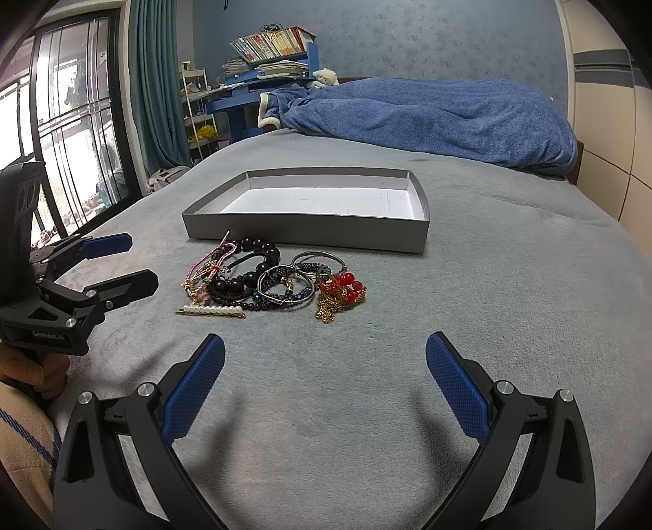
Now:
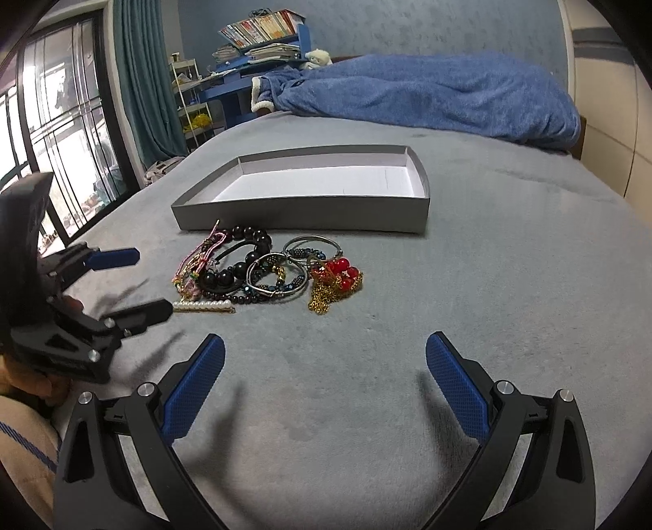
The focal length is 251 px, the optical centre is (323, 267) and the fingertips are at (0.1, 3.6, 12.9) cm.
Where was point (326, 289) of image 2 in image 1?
[332, 300]
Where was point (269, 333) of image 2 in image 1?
[278, 338]
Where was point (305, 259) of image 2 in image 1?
[313, 273]
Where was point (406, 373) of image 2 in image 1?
[405, 377]
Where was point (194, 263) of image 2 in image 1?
[205, 269]
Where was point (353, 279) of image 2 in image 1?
[357, 292]
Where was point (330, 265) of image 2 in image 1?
[336, 278]
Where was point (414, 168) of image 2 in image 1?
[415, 192]
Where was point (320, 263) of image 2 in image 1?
[328, 276]
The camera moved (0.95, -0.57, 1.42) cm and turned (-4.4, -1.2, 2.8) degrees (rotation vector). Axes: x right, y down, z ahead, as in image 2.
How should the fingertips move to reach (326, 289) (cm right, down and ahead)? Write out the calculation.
Same point in image 1: (332, 300)
Lens distortion: small
Corrected for the turn = (332, 300) rotated by (4.4, 1.2, -2.8) degrees = (338, 280)
Shift in x = 338 - 326 = 12 px
Pixels from centre = 338 - 323 = 15 px
Depth = (focal length * move right - pixels from centre * move ahead) / shift = (251 * 0.95 - 15 * 1.42) / 12 = (238.45 - 21.3) / 12 = 217.15 / 12 = 18.1 cm
Right of the camera = (x - centre x) * depth / focal length = (326 - 323) * 18.1 / 251 = 0.2 cm
Down from the camera = (y - centre y) * depth / focal length = (289 - 267) * 18.1 / 251 = 1.6 cm
From the fingertips = (right, down, depth) - fingertips = (0.2, 1.6, 18.1) - (0.1, 3.6, 12.9) = (0.1, -2.0, 5.2) cm
Is that point where the fingertips would close? no
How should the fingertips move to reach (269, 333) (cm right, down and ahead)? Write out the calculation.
Same point in image 1: (278, 338)
Lens distortion: small
Corrected for the turn = (278, 338) rotated by (4.4, 1.2, -2.8) degrees = (287, 319)
Shift in x = 287 - 269 = 18 px
Pixels from centre = 287 - 323 = -36 px
Depth = (focal length * move right - pixels from centre * move ahead) / shift = (251 * 0.95 - (-36) * 1.42) / 18 = (238.45 - (-51.12)) / 18 = 289.57 / 18 = 16.1 cm
Right of the camera ~ -3.5 cm
Down from the camera ~ 4.4 cm
From the fingertips = (right, down, depth) - fingertips = (-3.5, 4.4, 16.1) - (0.1, 3.6, 12.9) = (-3.6, 0.8, 3.2) cm
Is that point where the fingertips would close? no
